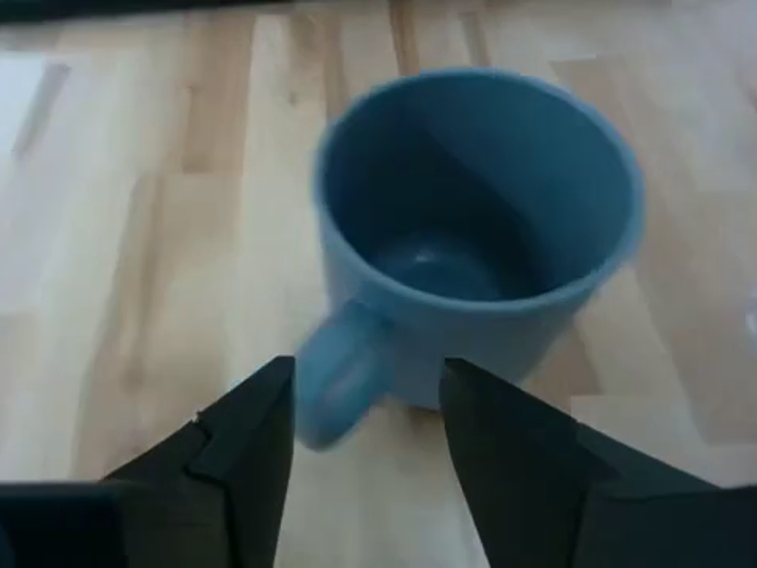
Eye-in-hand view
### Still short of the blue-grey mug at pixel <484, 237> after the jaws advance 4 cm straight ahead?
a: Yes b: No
a: Yes

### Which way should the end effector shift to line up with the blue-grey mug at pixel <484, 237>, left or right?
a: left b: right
b: right

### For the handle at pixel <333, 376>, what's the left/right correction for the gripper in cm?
Left: 0.8 cm

